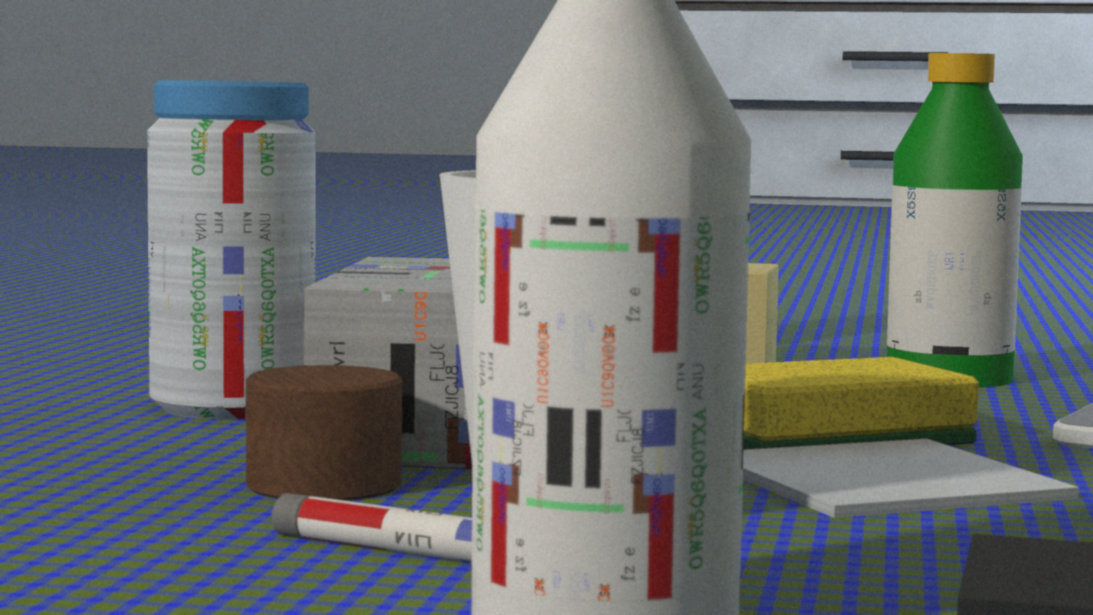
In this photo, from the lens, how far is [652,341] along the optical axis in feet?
1.444

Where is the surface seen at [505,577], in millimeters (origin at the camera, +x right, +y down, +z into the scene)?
(-10, 64, 456)

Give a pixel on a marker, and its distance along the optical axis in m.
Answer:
(374,526), 0.549 m

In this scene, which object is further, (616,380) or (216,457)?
(216,457)

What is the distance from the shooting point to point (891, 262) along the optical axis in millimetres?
898

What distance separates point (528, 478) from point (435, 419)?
0.740 feet

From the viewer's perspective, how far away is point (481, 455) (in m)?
0.463

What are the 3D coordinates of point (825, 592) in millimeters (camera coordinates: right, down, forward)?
(75, 76, 514)

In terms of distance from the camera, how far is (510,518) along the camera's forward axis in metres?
0.454

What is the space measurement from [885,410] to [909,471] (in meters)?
0.060

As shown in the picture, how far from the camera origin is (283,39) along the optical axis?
12.604 feet

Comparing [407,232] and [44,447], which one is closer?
[44,447]

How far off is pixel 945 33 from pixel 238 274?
157.8cm

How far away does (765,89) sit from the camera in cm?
223.5

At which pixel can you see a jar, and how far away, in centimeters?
(227, 239), 75.1 centimeters

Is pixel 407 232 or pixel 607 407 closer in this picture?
pixel 607 407

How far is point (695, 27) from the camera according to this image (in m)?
2.242

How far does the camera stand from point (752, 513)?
609mm

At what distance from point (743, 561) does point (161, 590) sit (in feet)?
0.533
